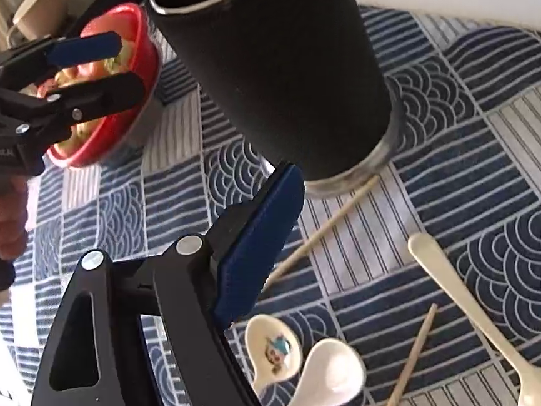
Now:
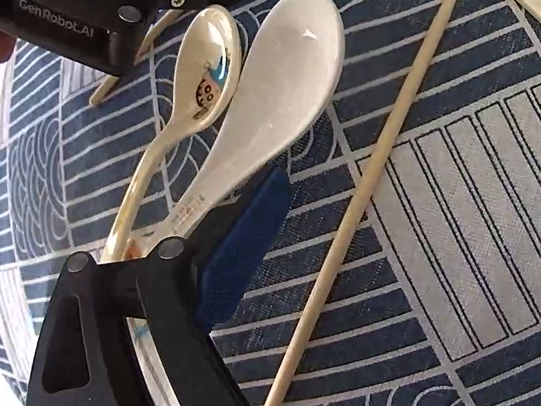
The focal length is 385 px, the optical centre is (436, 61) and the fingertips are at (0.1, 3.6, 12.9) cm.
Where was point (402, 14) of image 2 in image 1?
[399, 325]
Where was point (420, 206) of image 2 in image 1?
out of view
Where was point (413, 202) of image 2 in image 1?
out of view
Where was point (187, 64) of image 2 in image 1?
[254, 335]
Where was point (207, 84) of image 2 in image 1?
[272, 350]
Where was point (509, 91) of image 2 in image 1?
[466, 373]
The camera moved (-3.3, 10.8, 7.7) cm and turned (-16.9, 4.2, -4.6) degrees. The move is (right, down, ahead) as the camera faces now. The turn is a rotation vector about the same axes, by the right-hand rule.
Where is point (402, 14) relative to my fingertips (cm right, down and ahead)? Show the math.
Match in image 1: (399, 325)
Lens distortion: too large to triangulate
Depth ≈ 14.1 cm
Right of the camera = (x − centre x) × depth ÷ focal length = (402 − 436) × 14.1 ÷ 385 = -1.2 cm
Down from the camera = (y − centre y) × depth ÷ focal length = (14 − 61) × 14.1 ÷ 385 = -1.7 cm
Offset = (right, down, depth) − fingertips = (-1.2, -1.7, 14.1) − (0.1, 3.6, 12.9) = (-1.3, -5.3, 1.2) cm
Between the fingers? no
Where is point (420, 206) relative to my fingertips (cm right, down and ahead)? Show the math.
Match in image 1: out of view, so can't triangulate
Depth ≈ 11.2 cm
Right of the camera ≈ -0.5 cm
Down from the camera ≈ 4.4 cm
Offset = (right, down, depth) − fingertips = (-0.5, 4.4, 11.2) − (0.1, 3.6, 12.9) = (-0.6, 0.8, -1.7) cm
Between the fingers? yes
